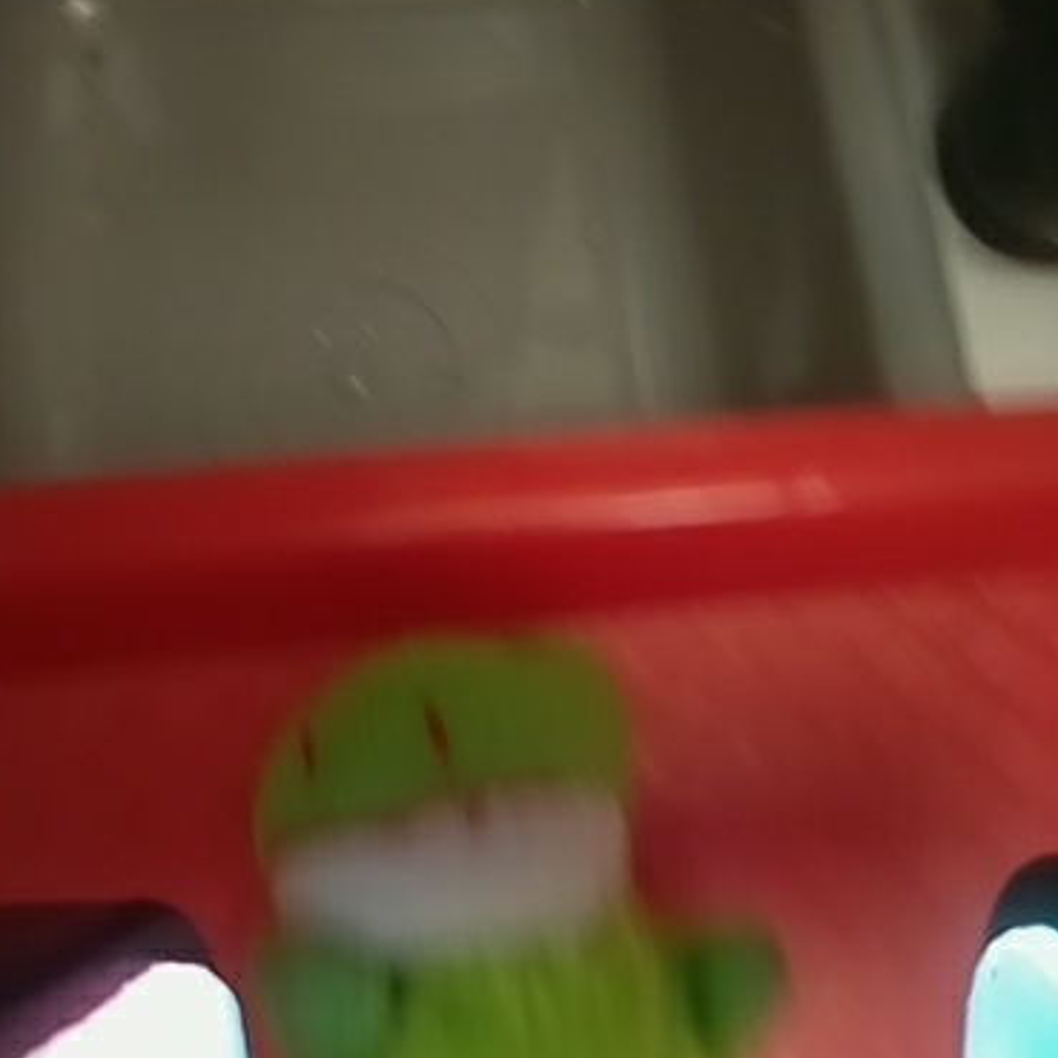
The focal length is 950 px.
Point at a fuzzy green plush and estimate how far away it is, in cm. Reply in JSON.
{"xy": [480, 982], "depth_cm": 7.6}
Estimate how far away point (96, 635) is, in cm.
10.4
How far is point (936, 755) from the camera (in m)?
0.113
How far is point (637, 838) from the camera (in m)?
0.109
